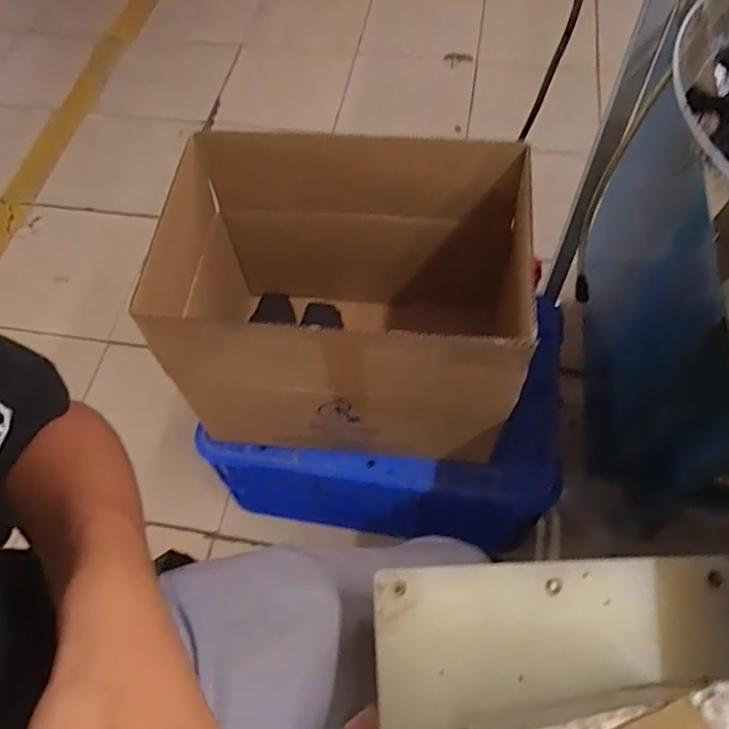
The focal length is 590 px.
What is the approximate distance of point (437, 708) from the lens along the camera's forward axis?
17.25 inches

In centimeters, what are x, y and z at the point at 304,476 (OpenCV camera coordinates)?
(-9.6, 17.8, 93.2)

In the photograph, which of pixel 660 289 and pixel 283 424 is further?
pixel 660 289

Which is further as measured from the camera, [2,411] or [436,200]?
[436,200]

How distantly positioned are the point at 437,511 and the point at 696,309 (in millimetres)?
578

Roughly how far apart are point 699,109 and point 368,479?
649 mm

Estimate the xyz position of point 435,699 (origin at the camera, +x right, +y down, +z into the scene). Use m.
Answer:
(0.053, 0.250, 0.441)

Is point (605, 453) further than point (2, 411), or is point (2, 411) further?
point (605, 453)

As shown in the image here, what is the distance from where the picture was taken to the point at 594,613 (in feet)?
1.50

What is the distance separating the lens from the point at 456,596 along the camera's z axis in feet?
1.54

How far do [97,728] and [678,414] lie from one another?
3.523 feet

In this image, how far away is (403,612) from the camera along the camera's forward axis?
0.47 metres

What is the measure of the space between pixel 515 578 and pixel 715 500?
64.8 cm

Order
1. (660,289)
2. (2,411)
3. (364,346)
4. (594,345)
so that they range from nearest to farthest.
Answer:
(2,411) → (364,346) → (660,289) → (594,345)

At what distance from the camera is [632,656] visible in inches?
17.39

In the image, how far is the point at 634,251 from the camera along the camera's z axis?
1135 millimetres

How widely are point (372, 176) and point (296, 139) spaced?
4.64 inches

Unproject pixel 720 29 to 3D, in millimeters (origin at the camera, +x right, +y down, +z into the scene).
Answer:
(364, -343, 599)

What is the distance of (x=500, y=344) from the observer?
1.963 ft

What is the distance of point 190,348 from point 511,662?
460mm

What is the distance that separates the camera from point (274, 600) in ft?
1.70

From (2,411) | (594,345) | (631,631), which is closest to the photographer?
(2,411)

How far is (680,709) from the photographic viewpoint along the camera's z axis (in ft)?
0.98
